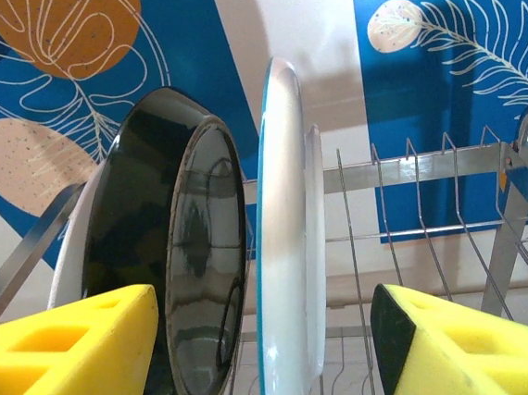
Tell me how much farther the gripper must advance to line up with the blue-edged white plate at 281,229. 1.0 inches.
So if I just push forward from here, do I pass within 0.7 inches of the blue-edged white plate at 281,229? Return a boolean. True
